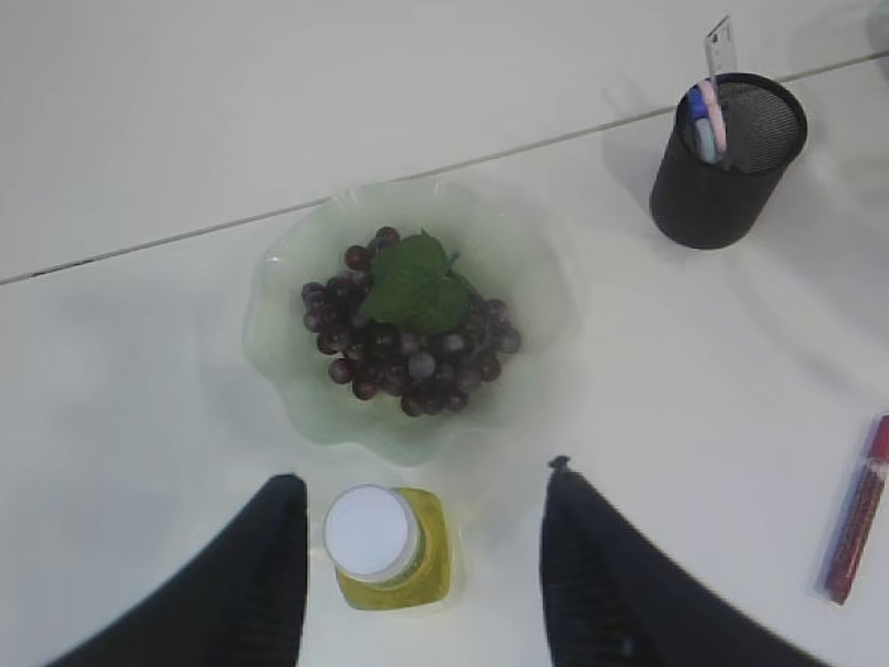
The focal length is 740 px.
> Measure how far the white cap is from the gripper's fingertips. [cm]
20.8
